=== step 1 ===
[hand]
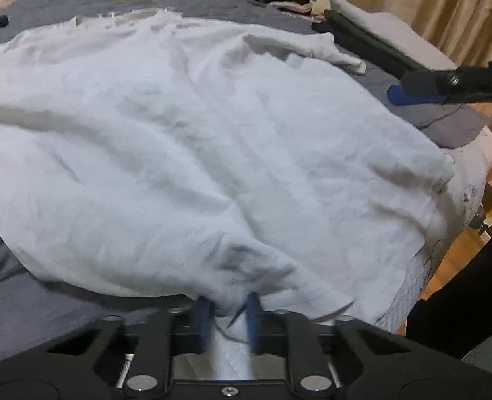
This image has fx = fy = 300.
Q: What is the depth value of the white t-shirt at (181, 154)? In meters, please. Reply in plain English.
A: 0.188 meters or so.
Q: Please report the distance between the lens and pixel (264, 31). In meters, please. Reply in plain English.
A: Looks like 0.398 meters.
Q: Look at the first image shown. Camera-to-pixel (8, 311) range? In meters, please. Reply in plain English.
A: 0.121 meters, roughly.
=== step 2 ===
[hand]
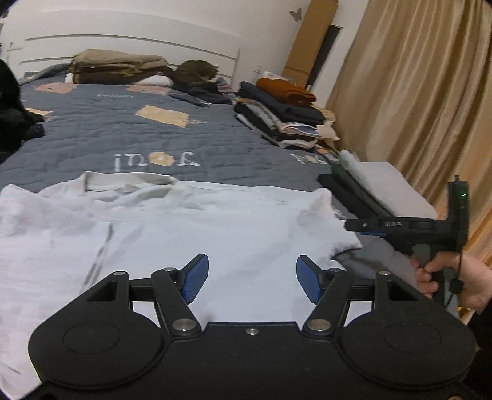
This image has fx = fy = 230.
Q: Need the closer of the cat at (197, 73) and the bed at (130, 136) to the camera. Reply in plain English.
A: Going with the bed.
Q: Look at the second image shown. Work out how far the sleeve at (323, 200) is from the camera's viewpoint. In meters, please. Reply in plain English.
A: Maybe 0.509 meters.
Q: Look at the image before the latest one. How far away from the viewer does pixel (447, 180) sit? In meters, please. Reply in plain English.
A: 0.307 meters.
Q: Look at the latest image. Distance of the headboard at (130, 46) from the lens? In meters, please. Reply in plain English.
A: About 1.147 meters.
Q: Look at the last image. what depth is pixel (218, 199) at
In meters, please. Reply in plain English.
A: I'd say 0.400 meters.
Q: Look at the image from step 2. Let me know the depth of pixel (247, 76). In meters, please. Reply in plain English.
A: 1.897 meters or so.
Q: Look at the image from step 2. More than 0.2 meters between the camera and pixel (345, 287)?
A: no
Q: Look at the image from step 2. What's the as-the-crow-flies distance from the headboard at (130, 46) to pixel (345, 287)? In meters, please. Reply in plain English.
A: Roughly 1.779 meters.
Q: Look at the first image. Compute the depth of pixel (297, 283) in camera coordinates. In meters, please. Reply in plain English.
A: Close to 0.157 meters.
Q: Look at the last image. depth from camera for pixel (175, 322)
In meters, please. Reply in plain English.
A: It's about 0.060 meters away.
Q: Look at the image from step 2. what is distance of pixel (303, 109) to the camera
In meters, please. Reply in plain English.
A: Looks like 0.860 meters.
